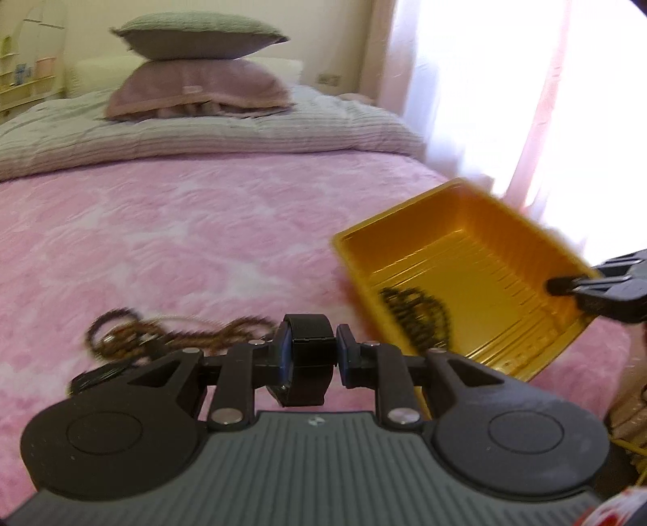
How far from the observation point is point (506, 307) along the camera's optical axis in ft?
0.922

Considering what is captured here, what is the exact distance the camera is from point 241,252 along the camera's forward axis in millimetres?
389

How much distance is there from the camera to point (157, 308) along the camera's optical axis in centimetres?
28.1

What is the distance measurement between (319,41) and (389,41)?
0.502 meters

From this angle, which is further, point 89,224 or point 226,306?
point 89,224

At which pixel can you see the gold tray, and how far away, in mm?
[465,247], 360 mm

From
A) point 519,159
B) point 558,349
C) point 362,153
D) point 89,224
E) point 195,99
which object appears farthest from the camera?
point 519,159

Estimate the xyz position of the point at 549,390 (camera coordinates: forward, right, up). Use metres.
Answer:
(0.231, 0.255, -0.146)

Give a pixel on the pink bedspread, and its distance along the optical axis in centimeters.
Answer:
[182, 227], 41.1 centimeters

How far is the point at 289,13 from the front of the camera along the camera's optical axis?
1514mm

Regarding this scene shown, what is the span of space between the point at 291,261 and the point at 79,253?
29.8 cm

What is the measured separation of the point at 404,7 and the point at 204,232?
6.325ft

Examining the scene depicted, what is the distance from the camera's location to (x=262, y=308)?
0.314 metres

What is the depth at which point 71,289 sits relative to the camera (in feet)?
0.863

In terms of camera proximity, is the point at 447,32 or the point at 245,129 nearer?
the point at 245,129

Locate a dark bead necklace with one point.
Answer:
[417,314]

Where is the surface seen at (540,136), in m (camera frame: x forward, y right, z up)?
(0.875, 0.881, 0.473)

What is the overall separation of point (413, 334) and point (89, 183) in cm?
63.0

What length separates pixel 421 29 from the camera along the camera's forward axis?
132.3cm

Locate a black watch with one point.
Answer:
(308, 360)

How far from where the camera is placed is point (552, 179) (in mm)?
874
